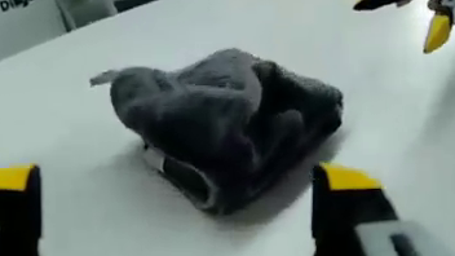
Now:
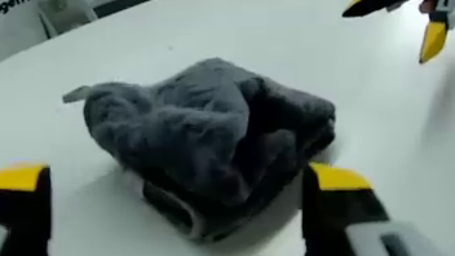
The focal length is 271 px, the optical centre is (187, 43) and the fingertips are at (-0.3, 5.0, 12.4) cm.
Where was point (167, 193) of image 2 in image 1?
[186, 167]
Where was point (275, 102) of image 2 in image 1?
[287, 84]
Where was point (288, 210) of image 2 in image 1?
[300, 184]
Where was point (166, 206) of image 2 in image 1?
[183, 179]
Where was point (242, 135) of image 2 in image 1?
[256, 107]
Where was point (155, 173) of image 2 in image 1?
[175, 149]
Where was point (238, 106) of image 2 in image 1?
[253, 85]
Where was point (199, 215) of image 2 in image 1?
[214, 186]
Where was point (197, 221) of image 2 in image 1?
[212, 193]
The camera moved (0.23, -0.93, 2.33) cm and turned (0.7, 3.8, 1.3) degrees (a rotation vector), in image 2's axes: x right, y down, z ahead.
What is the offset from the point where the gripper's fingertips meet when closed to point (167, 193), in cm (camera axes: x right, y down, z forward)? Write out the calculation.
Same point in image 1: (186, 167)
Lens distortion: too large to triangulate
Depth by eye: about 16.5 cm
Right of the camera: about -1.4 cm
Down from the camera: about 10.3 cm
From the fingertips = (right, down, depth) - fingertips = (-1.4, 10.3, 16.5) - (-0.3, 5.0, 12.4) = (-1.1, 5.3, 4.1) cm
Is that point where the fingertips would close? no
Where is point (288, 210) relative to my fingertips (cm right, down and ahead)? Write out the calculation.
Same point in image 1: (300, 184)
Lens distortion: too large to triangulate
Depth by eye: about 17.3 cm
Right of the camera: about 8.0 cm
Down from the camera: about 13.1 cm
From the fingertips = (right, down, depth) - fingertips = (8.0, 13.1, 17.3) - (-0.3, 5.0, 12.4) = (8.3, 8.1, 4.9) cm
Is that point where the fingertips would close? no
